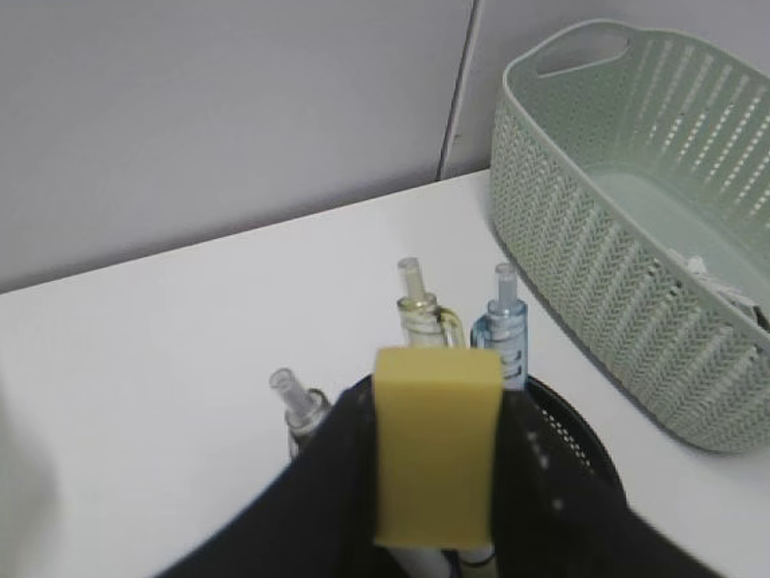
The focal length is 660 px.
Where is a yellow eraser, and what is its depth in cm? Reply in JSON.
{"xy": [438, 444], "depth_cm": 10.2}
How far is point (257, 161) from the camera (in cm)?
32.6
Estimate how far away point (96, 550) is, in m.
0.23
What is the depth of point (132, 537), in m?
0.24
